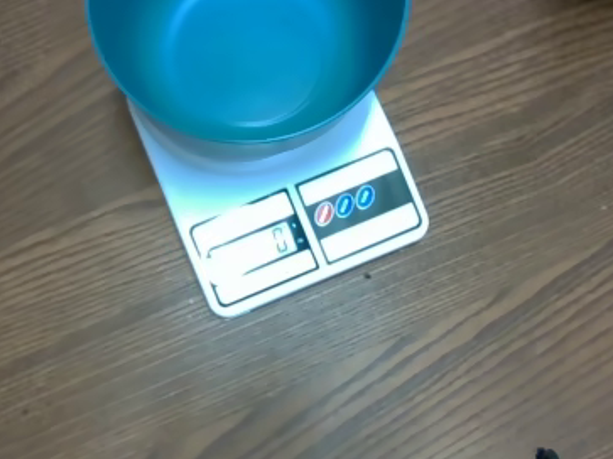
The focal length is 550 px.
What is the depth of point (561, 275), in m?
0.36
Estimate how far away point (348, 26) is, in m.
0.33
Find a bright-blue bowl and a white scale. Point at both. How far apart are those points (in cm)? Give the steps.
Bright-blue bowl: pixel (245, 66), depth ≈ 34.2 cm
White scale: pixel (287, 215), depth ≈ 35.0 cm
Gap across the image ≈ 9.6 cm
Depth gap = 35.0 − 34.2 = 0.8 cm
Straight-line distance = √(gap across the image² + depth gap²) = √(9.6² + 0.8²) = 9.6 cm
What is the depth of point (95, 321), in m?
0.36
